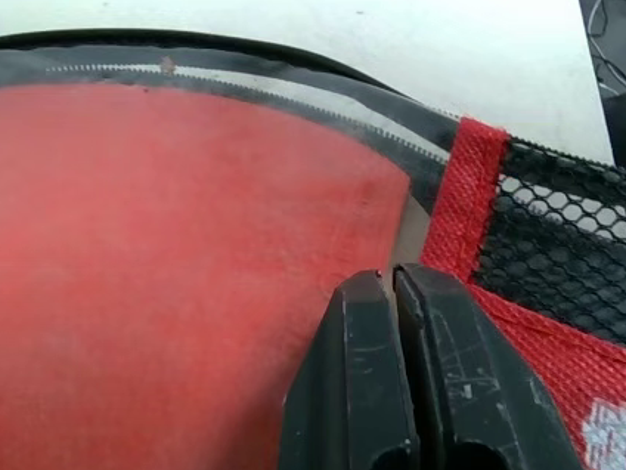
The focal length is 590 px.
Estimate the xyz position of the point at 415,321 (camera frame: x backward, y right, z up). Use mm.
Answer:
(-78, 14, -12)

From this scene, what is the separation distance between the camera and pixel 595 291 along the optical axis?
0.11 metres

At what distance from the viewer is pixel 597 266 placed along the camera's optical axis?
11.8cm

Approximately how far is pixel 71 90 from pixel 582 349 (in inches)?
5.22

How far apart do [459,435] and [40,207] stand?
0.327ft

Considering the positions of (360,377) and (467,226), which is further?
(467,226)

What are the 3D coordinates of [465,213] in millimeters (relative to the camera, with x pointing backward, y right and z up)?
(-124, 33, 5)

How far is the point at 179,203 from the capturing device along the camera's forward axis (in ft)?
0.41

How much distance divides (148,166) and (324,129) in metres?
0.04

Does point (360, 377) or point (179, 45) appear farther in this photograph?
point (179, 45)

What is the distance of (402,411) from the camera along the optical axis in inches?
2.51

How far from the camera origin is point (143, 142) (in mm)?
138

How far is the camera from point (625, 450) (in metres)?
0.10

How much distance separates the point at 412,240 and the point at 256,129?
1.89 inches

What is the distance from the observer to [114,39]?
164 millimetres

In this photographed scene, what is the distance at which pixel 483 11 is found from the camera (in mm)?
267

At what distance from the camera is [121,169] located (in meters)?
0.13

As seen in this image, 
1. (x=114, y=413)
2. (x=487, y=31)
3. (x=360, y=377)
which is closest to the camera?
(x=360, y=377)

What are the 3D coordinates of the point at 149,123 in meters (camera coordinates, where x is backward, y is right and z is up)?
(-0.142, -0.039, 0.027)

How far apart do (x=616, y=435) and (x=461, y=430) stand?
5.2cm

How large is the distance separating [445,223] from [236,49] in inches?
3.04

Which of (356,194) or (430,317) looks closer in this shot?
(430,317)

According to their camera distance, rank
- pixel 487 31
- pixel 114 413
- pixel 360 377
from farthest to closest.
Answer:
pixel 487 31 > pixel 114 413 > pixel 360 377
